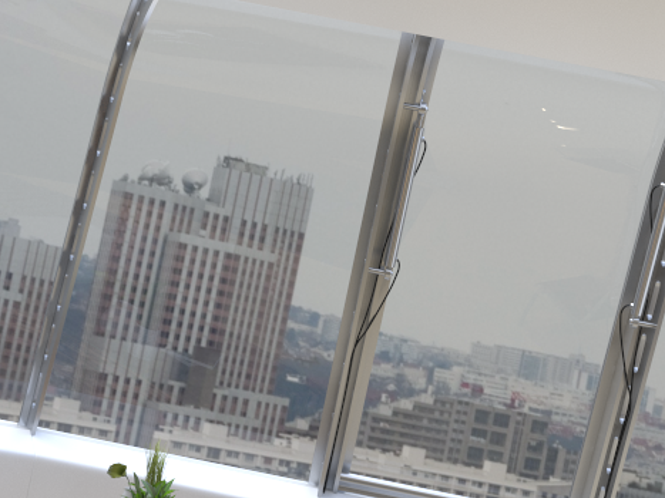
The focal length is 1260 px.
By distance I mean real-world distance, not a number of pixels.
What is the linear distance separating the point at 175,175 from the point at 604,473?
2.89 m

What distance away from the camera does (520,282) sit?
273 inches

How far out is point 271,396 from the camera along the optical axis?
280 inches

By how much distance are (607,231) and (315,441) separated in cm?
199

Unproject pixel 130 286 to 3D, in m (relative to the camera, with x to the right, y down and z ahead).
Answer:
(-1.13, 0.21, 7.01)

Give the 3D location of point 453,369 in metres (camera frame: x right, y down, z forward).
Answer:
(0.67, 0.67, 7.04)

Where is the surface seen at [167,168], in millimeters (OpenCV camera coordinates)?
(-903, -438, 6884)

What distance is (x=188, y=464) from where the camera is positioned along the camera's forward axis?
694 cm

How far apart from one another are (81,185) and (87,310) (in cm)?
72

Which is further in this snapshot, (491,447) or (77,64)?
(491,447)

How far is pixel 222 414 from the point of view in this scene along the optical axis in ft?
23.4

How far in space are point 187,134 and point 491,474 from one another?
256 centimetres

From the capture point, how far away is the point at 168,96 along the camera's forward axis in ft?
22.4

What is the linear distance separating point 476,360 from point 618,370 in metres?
0.76

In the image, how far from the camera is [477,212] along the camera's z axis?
22.6ft

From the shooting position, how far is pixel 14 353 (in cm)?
701

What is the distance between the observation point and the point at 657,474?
7.12 metres

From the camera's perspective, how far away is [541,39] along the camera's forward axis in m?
5.34

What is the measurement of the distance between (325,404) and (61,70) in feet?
7.62
